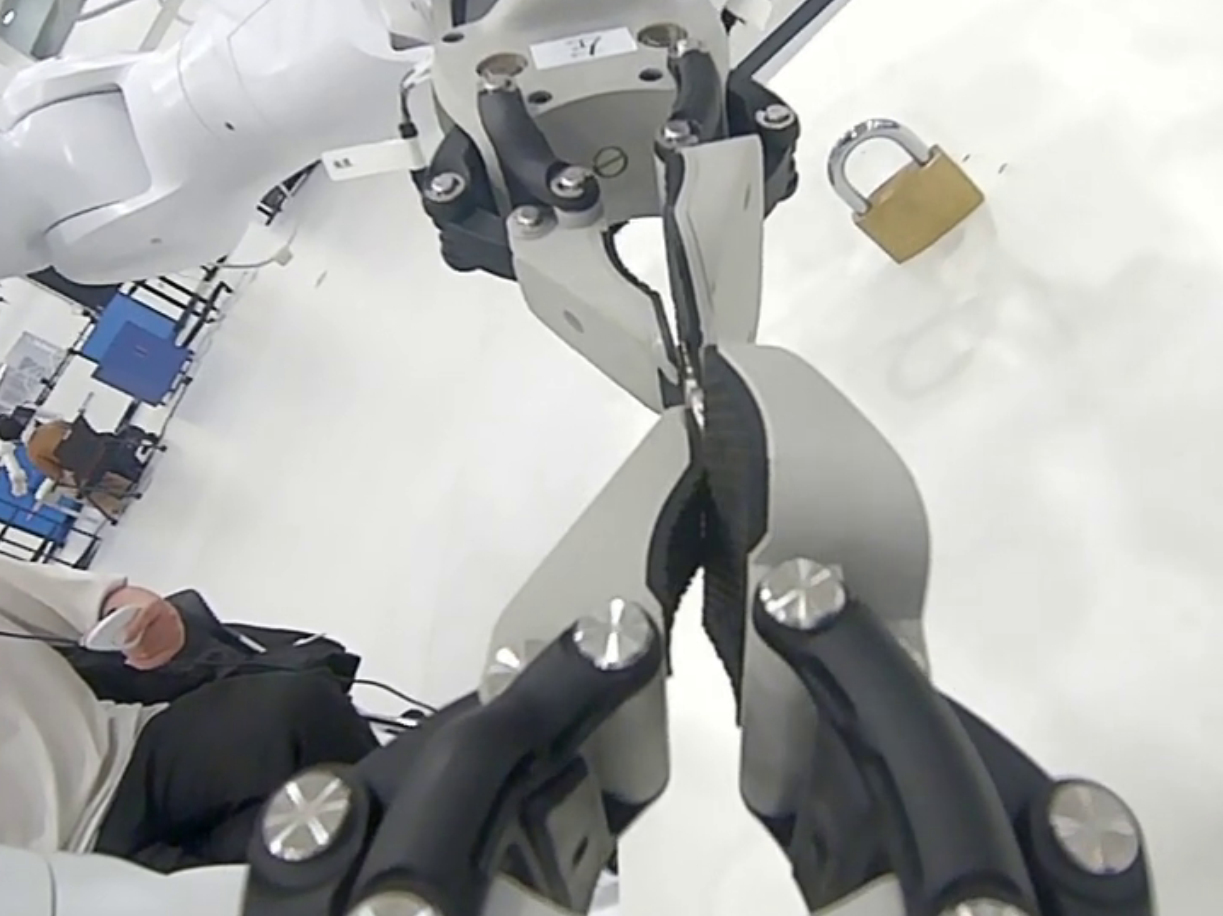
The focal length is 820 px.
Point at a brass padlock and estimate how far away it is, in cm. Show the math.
Location: (924, 201)
Edge pixels: (853, 220), (937, 148)
Apparent size = √((937 − 853)² + (220 − 148)²) = 111 px
Real size ≈ 4.3 cm
Depth = focal length × real size / apparent size = 820 × 4.3 / 111 = 31.8 cm
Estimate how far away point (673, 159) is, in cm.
16.8
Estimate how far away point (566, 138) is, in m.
0.190
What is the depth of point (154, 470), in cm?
520.5
